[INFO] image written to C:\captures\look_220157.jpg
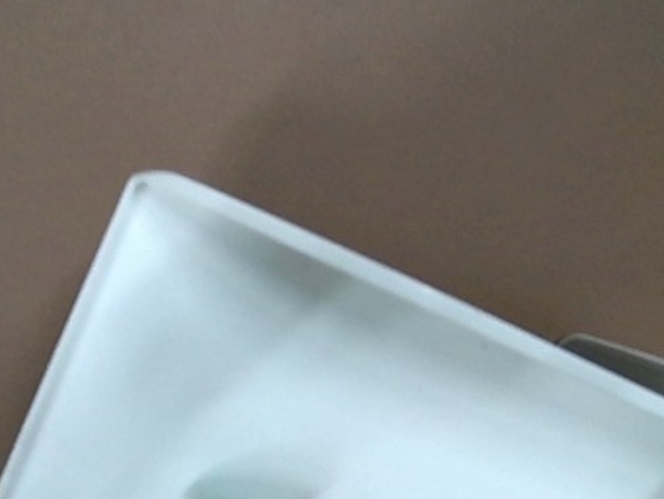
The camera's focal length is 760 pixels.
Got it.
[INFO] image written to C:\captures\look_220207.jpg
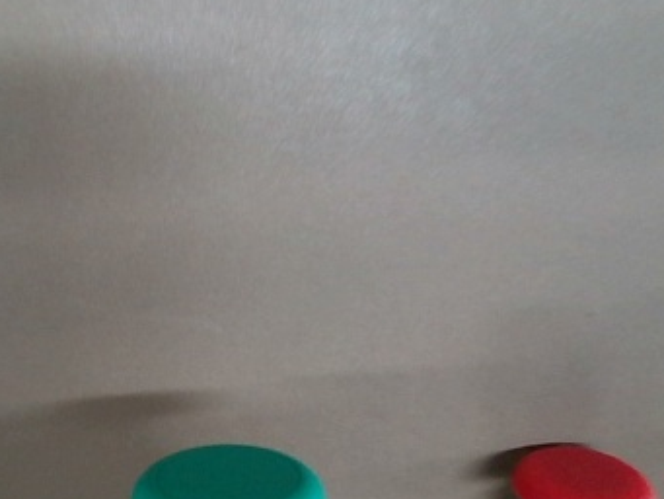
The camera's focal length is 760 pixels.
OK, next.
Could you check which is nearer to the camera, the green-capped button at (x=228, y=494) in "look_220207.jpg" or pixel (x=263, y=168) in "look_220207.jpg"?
Looking at the green-capped button at (x=228, y=494) in "look_220207.jpg" and pixel (x=263, y=168) in "look_220207.jpg", the camera sits closer to the green-capped button at (x=228, y=494) in "look_220207.jpg".
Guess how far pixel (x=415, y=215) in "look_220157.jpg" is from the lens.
From the look of it, pixel (x=415, y=215) in "look_220157.jpg" is 0.323 m from the camera.
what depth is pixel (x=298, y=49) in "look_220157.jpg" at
Pixel (x=298, y=49) in "look_220157.jpg" lies at roughly 0.301 m from the camera.
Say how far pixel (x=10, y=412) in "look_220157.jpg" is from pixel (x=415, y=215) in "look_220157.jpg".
The segment joining pixel (x=10, y=412) in "look_220157.jpg" and pixel (x=415, y=215) in "look_220157.jpg" has a length of 0.185 m.
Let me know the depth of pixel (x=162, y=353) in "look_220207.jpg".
The image puts pixel (x=162, y=353) in "look_220207.jpg" at a depth of 0.193 m.
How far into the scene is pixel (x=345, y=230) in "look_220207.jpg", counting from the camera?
Seen from the camera, pixel (x=345, y=230) in "look_220207.jpg" lies at a depth of 0.198 m.
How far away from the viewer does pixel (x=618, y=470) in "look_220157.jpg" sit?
Pixel (x=618, y=470) in "look_220157.jpg" sits 0.271 m from the camera.
